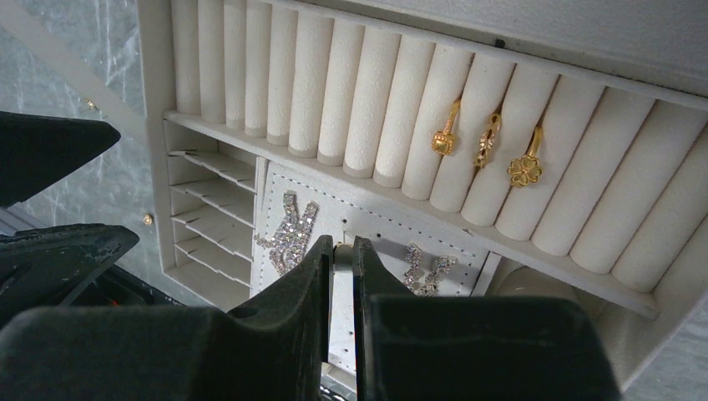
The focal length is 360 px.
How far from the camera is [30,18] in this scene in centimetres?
12.3

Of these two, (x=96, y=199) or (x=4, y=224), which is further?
(x=4, y=224)

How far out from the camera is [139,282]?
0.425 meters

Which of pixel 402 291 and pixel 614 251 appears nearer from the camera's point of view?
pixel 402 291

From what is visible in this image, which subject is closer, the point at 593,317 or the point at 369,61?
the point at 369,61

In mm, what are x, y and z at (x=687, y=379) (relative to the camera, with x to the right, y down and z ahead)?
(173, 96, 190)

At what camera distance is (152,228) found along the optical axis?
0.371m

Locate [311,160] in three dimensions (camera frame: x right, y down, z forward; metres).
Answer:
(-0.022, -0.017, 0.160)

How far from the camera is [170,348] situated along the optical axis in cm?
3.2

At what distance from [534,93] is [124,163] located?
372 millimetres

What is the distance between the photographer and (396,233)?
149 millimetres

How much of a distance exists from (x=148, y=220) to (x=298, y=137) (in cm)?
28.3

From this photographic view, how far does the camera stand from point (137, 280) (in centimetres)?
42.6

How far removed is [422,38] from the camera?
11.6 centimetres

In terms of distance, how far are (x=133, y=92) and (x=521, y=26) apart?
1.050 feet

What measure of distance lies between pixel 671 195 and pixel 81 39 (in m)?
0.418

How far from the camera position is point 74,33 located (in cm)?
31.3
